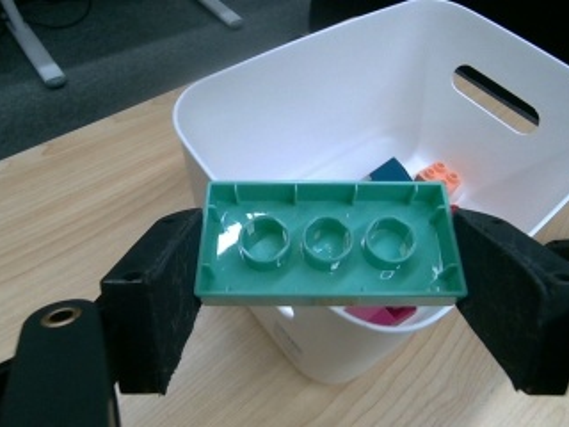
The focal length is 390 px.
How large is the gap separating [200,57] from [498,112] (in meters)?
1.307

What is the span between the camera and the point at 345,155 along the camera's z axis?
392 millimetres

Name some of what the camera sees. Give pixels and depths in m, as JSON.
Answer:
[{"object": "white bin", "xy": [408, 98], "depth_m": 0.376}, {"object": "green brick", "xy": [329, 242], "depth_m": 0.089}]

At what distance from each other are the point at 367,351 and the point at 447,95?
267 millimetres

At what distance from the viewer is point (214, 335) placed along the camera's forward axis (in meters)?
0.290

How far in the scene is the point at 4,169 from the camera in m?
0.356

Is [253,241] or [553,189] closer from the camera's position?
[253,241]

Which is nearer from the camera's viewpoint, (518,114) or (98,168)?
(98,168)

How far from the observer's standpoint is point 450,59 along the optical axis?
33.3 cm

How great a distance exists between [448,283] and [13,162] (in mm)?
406

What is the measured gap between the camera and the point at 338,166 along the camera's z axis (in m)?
0.385

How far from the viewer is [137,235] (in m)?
0.330

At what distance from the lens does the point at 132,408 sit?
0.846 feet

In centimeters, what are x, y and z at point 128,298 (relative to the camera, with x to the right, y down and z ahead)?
(-2.5, 1.4, 6.2)

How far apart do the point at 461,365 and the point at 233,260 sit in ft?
0.898

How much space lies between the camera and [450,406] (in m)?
0.275

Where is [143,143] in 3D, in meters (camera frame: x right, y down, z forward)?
(-0.142, -0.071, 0.389)
